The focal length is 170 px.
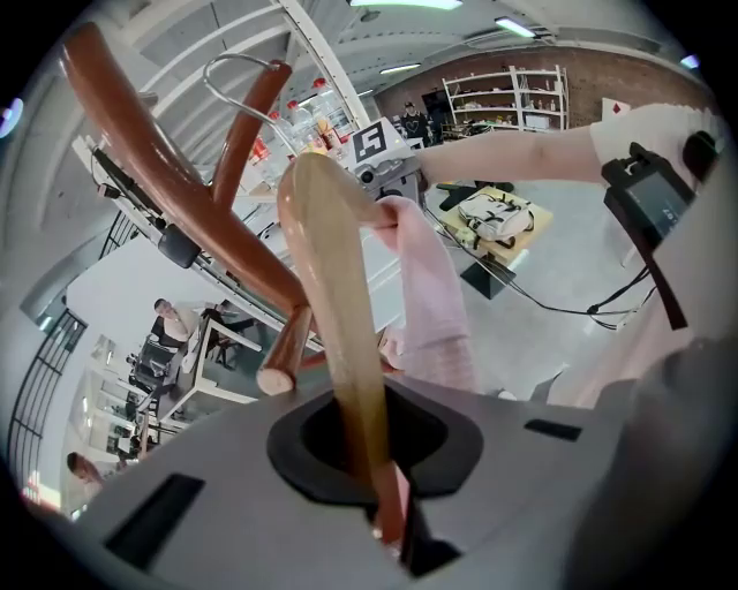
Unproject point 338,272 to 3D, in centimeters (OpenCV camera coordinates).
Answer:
(-1.4, -1.0, 8.2)

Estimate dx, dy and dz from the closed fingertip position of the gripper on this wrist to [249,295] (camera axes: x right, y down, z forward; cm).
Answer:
(-39.8, -4.7, 39.7)

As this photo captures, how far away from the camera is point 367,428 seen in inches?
2.98

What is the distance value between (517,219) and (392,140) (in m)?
1.077

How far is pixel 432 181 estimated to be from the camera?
0.242 metres

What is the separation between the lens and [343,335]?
0.078m

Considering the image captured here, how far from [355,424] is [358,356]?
0.036 metres

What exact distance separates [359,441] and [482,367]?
61.87 inches

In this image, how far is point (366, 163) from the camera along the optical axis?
21.8cm

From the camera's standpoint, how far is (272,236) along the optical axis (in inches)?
36.57

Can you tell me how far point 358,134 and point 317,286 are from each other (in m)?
0.285

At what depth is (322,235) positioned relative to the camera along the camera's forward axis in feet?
0.261

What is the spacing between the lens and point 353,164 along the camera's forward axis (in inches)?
9.09

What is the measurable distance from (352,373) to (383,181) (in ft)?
0.804

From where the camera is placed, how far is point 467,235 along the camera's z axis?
0.980 m

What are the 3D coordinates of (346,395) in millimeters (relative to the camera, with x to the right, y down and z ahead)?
(-11, 50, 77)

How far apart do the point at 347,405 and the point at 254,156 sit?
21.37 inches

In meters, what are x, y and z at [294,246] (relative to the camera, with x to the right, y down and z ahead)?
(-0.033, -0.022, 0.074)

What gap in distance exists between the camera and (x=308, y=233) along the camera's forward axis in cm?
7.5
